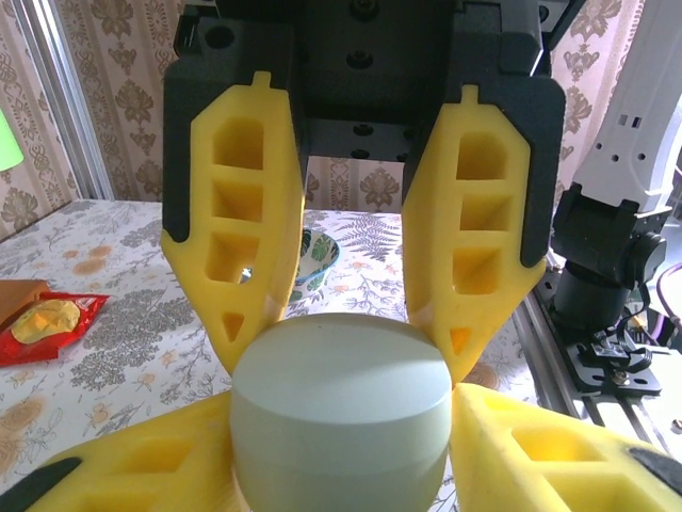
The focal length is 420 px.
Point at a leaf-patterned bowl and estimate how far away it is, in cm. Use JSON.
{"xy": [321, 251], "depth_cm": 50.4}
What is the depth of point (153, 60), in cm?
66.7
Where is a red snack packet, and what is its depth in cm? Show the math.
Position in the image: (60, 317)
Opposite edges: (9, 365), (82, 294)
Size in pixels = √((82 − 9)² + (365 − 294)²) = 102 px
True size ≈ 9.8 cm
Distance from the camera = focal length × true size ÷ size in pixels = 420 × 9.8 ÷ 102 = 40.4 cm
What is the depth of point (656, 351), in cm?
41.0
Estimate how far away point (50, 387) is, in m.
0.370
